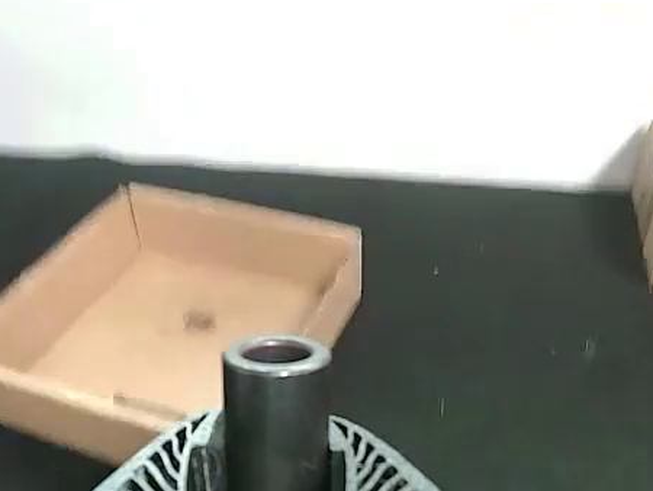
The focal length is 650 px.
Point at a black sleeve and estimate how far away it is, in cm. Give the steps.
Position in the image: (274, 388)
Edges: (225, 446), (328, 446)
Size in the image = 328 − 225 = 103 px
Actual size ≈ 1.9 cm
Distance from the camera = focal length × actual size ÷ size in the image = 650 × 1.9 ÷ 103 = 12.0 cm
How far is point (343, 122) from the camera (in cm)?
47.3
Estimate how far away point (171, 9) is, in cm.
44.5
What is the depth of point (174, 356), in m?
0.355
